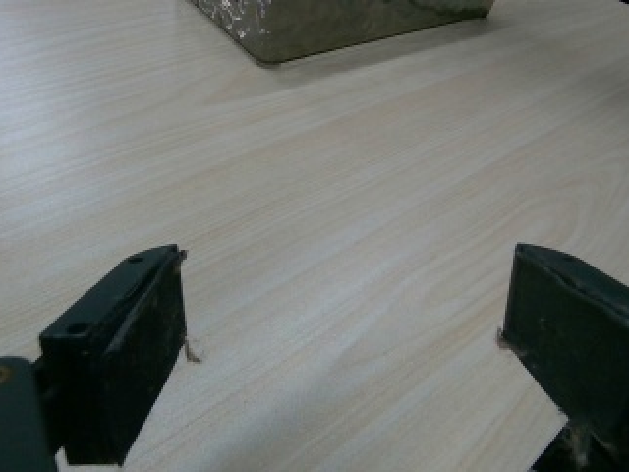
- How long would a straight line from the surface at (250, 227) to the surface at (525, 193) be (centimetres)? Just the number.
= 16.1
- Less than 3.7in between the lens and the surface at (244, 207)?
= no
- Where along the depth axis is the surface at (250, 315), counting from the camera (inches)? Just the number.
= 6.7
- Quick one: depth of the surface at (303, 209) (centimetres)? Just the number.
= 21.3
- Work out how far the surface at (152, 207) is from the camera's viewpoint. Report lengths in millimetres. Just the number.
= 200
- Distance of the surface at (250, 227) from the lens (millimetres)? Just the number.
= 201
